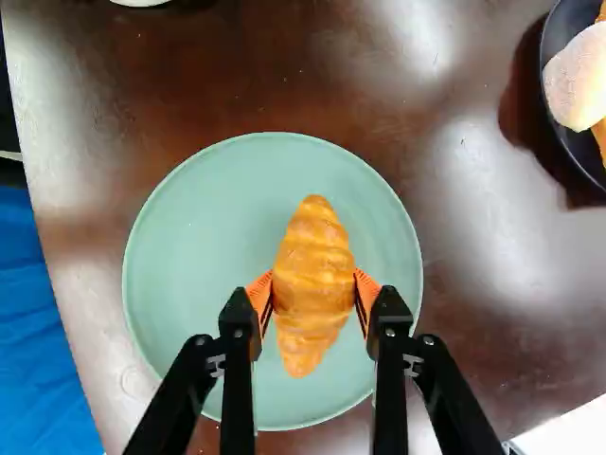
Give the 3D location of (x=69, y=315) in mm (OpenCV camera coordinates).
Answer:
(-224, 71, 202)

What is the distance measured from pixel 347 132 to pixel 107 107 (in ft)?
0.740

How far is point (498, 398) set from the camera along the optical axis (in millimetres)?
227

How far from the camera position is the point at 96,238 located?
0.668ft

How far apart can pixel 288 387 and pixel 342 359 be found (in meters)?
0.055

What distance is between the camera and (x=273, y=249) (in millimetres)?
207

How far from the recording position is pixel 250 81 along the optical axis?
0.214 m

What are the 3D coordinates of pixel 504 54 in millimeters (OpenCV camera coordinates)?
(203, -194, 231)

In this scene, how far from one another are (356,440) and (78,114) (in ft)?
1.335

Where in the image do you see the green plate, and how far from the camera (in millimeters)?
[189,238], 201 millimeters

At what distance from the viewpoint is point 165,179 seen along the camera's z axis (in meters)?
0.192

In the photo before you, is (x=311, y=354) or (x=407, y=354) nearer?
(x=407, y=354)

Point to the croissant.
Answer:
[313, 283]

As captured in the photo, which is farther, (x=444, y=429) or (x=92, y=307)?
(x=92, y=307)

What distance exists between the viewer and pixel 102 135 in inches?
8.05

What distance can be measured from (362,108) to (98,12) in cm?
27.4

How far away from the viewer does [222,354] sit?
11.6 centimetres

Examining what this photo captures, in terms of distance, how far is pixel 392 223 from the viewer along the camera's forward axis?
0.676 ft

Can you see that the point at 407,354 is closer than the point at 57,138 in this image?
Yes
